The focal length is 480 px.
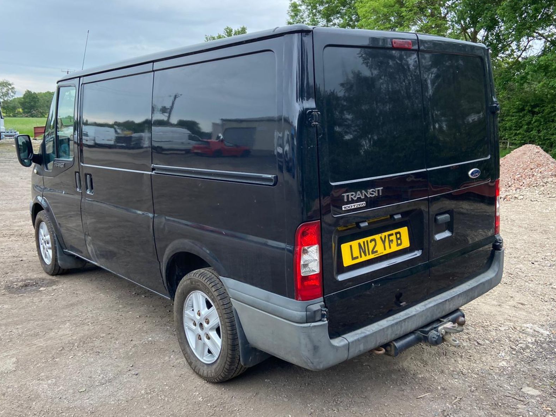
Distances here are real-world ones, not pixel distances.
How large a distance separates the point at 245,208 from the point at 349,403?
56.2 inches

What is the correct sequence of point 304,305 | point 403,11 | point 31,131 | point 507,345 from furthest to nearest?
1. point 31,131
2. point 403,11
3. point 507,345
4. point 304,305

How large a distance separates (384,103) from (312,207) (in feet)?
2.70

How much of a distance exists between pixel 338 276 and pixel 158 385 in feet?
5.12

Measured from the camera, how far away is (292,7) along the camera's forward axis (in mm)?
38632

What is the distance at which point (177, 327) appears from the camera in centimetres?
355

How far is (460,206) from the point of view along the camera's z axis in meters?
3.35

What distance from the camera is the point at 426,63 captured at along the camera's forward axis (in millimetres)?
3053

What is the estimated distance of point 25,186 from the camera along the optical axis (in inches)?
536

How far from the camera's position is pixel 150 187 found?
365 centimetres

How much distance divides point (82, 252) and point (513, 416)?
4.04m

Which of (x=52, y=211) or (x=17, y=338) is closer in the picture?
(x=17, y=338)

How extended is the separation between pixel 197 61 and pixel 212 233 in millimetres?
1142

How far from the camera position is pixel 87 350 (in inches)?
152

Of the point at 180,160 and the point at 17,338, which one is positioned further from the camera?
the point at 17,338

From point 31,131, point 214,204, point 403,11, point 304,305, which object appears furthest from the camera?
point 31,131

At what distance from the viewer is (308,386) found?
3.29 meters

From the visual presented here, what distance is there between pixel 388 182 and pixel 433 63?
3.01 ft

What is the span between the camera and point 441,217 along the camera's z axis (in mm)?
3206

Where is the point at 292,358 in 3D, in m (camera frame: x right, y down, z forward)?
(0.08, 0.84, 2.69)

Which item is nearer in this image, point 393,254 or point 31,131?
point 393,254

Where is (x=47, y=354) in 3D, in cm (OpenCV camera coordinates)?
(-179, 114, 381)

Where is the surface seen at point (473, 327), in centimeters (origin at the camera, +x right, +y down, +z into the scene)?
(166, 101, 405)
